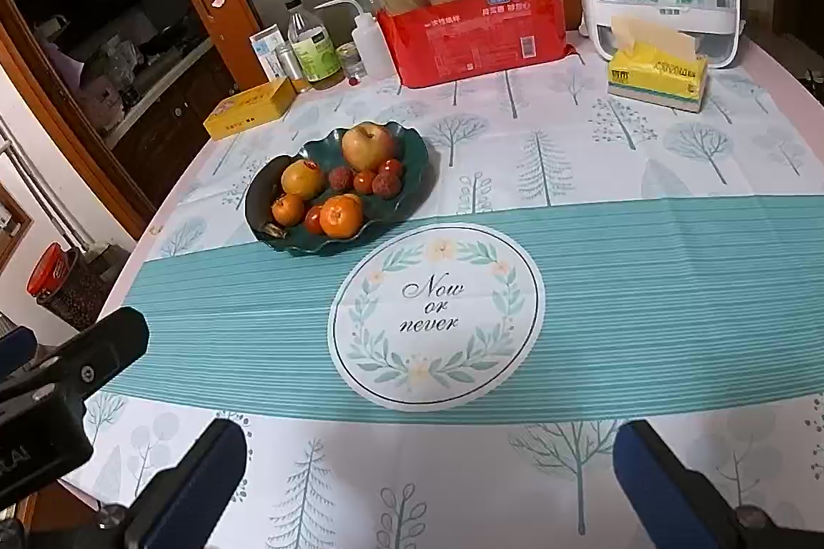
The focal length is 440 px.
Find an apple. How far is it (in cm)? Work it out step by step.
Pixel: (366, 146)
Endpoints: (346, 162), (388, 131)
Span in the image = √((388 − 346)² + (162 − 131)²) = 52 px
Actual span ≈ 6.3 cm
Depth = focal length × actual span / span in the image = 440 × 6.3 / 52 = 53.3 cm
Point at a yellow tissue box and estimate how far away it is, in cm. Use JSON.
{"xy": [263, 104], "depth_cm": 73.1}
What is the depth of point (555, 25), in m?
0.572
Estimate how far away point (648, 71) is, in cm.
46.8
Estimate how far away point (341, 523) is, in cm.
29.6
